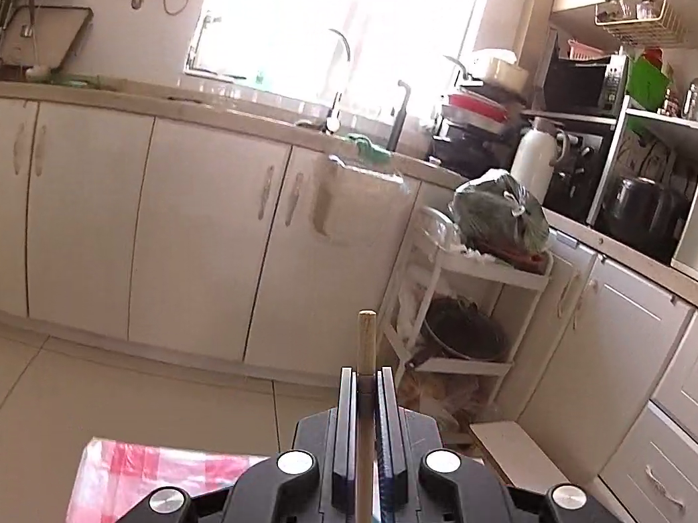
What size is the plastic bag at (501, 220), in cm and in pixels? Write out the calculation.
True size ≈ 21.9 cm
Opposite edges: (481, 177), (518, 257)
Apparent size = √((518 − 481)² + (257 − 177)²) = 88 px
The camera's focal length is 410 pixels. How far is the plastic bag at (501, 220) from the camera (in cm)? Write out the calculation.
Distance from the camera = focal length × true size / apparent size = 410 × 21.9 / 88 = 102.0 cm
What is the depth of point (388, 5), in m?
1.443
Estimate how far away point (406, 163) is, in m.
1.099
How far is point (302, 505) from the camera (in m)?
0.072
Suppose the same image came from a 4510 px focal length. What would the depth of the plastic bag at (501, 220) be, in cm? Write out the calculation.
Distance from the camera = focal length × true size / apparent size = 4510 × 21.9 / 88 = 1122.4 cm
